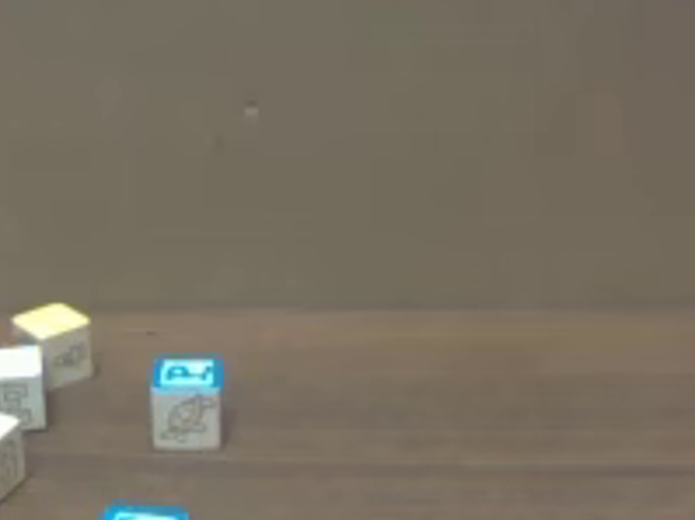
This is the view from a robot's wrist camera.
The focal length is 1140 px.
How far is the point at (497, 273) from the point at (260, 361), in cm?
15.0 cm
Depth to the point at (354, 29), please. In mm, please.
591 mm
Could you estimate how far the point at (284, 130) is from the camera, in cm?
60.6 cm
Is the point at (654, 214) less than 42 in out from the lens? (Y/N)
Y
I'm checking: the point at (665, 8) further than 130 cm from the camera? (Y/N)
N
